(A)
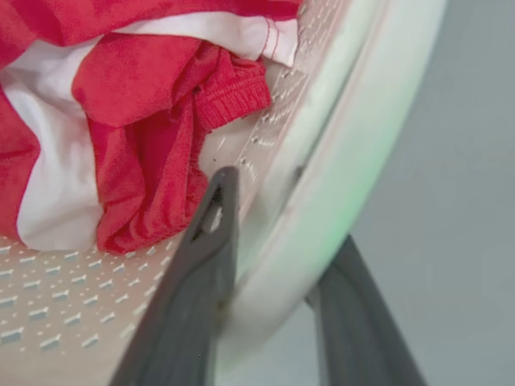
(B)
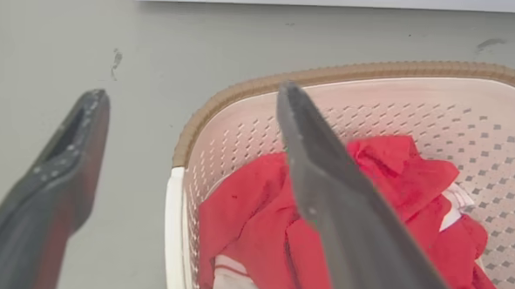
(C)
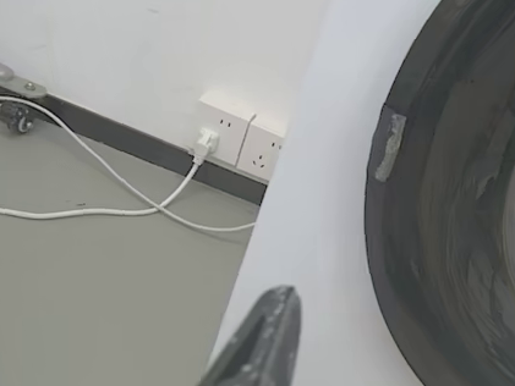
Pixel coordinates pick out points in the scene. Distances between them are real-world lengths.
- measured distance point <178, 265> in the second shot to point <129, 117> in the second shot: 0.249 metres.
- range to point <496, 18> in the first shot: 0.252 metres.
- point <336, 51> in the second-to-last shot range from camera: 0.512 metres.
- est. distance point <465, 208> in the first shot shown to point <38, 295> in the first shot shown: 0.236 metres.
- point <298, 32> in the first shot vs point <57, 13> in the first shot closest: Point <57, 13> in the first shot.
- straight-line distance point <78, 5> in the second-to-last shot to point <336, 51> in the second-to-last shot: 0.322 metres.
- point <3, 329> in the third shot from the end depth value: 0.153 metres.
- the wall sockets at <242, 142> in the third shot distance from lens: 1.179 metres.
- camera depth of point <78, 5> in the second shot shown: 0.490 metres.
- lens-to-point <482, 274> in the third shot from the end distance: 0.264 metres.
